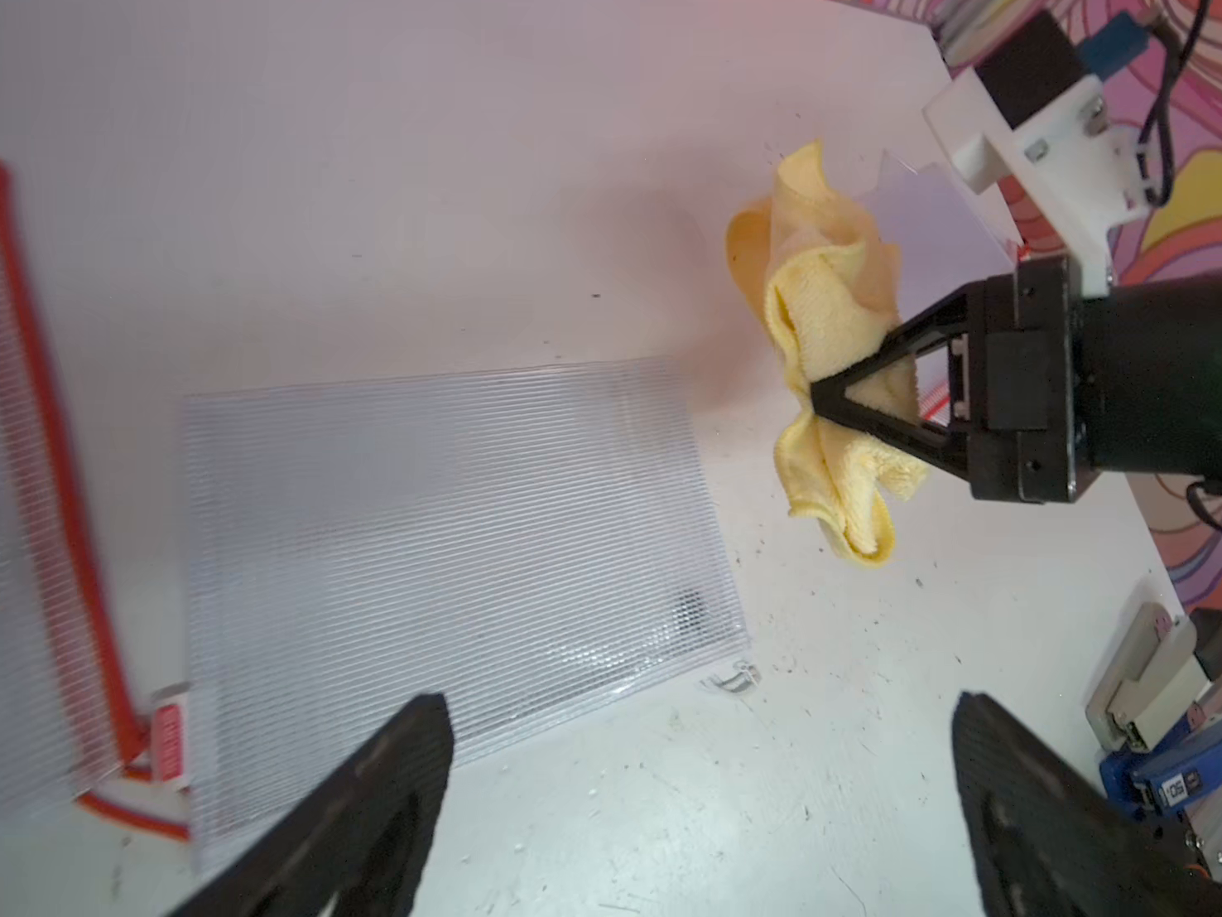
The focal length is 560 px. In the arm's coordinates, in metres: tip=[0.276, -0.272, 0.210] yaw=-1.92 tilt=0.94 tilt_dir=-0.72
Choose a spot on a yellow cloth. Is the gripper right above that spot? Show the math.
Yellow cloth: pixel (826, 302)
Spot straight below the gripper: (503, 681)
Offset right in the image: about 0.079 m
Offset up in the image: about 0.128 m
Image right, in the arm's axes = (cos(yaw), sin(yaw)) = (cos(-1.92), sin(-1.92)) = (-0.342, -0.940)
Image up, in the arm's axes = (-sin(yaw), cos(yaw)) = (0.940, -0.342)
Move = offset right * image right + offset up * image up = 0.079 * (-0.342, -0.940) + 0.128 * (0.940, -0.342) = (0.093, -0.118) m
Goal = tip + move = (0.276, -0.272) + (0.093, -0.118) = (0.369, -0.390) m
Length of the move = sqrt(0.093^2 + (-0.118)^2) = 0.150 m
Lined up (within 0.02 m)? 0.150 >= 0.02, so no
